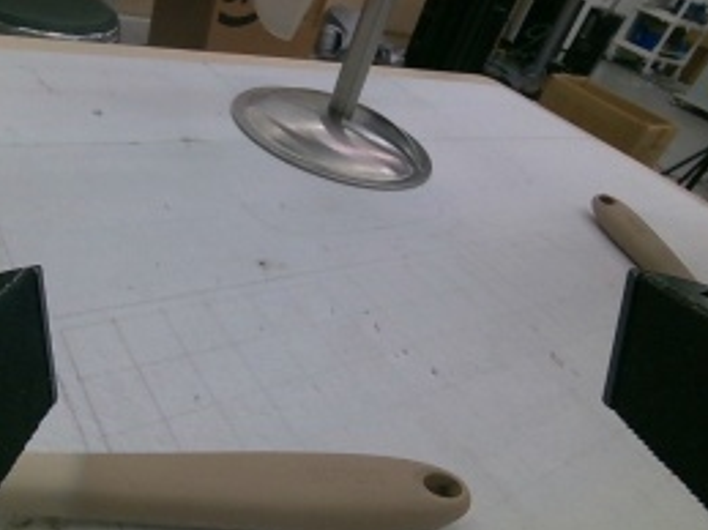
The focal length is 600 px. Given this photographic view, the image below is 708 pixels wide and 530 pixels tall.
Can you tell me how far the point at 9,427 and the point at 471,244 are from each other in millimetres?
315

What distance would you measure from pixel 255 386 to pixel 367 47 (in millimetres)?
275

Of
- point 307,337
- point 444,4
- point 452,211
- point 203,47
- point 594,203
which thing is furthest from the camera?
point 444,4

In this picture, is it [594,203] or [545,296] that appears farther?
[594,203]

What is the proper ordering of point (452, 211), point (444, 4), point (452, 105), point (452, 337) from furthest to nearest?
point (444, 4)
point (452, 105)
point (452, 211)
point (452, 337)

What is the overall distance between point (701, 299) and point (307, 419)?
0.15 metres

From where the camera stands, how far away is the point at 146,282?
0.23 metres

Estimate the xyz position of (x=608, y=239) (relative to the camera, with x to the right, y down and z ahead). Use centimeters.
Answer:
(17.7, -1.9, 44.8)

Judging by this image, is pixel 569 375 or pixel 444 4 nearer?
pixel 569 375

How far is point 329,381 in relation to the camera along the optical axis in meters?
0.23

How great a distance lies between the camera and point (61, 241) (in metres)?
0.23

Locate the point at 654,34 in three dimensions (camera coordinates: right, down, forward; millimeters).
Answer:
(1850, -1442, 3966)

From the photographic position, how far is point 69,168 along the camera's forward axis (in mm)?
280

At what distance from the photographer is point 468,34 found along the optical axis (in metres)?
2.36

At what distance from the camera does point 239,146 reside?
1.191ft

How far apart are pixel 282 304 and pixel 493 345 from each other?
10.2 cm

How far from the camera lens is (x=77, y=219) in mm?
251

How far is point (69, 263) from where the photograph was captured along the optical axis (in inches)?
8.93

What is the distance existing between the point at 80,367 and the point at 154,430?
35mm

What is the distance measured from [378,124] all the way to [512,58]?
343.0 centimetres

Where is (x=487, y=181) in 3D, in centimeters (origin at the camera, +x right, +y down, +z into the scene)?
(9.7, -6.2, 45.8)

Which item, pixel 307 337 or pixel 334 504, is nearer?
pixel 334 504

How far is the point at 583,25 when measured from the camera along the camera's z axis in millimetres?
3591
